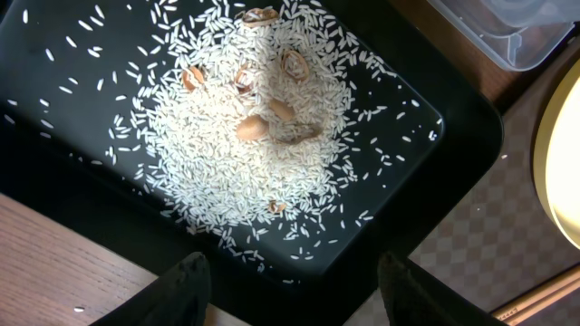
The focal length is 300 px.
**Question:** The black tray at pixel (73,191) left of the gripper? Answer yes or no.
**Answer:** yes

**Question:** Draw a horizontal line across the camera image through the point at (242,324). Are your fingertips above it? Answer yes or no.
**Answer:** Yes.

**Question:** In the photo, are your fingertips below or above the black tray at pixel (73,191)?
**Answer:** The fingertips appear below the black tray at pixel (73,191) in the photo.

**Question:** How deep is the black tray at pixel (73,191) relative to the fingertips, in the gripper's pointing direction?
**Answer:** The black tray at pixel (73,191) is 2.8 inches ahead.

